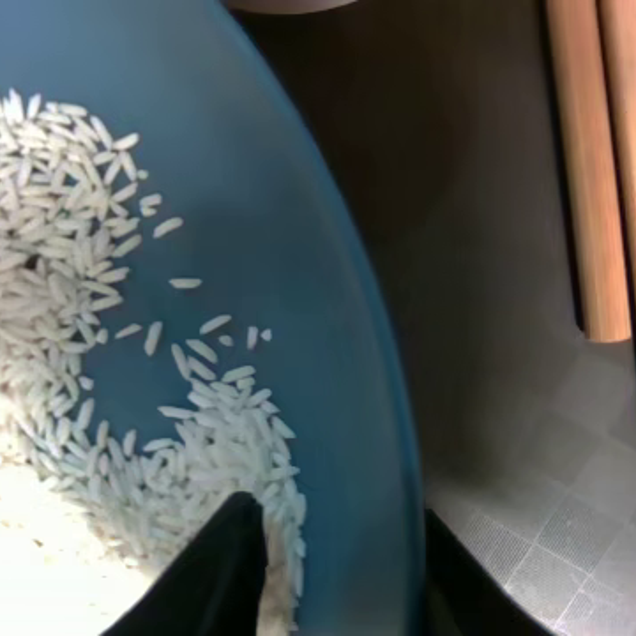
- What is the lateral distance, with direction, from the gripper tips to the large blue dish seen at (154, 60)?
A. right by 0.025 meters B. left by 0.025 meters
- B
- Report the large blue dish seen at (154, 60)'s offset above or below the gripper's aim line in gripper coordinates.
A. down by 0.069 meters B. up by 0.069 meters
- B
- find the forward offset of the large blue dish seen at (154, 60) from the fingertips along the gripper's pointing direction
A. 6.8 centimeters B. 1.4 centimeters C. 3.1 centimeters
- C
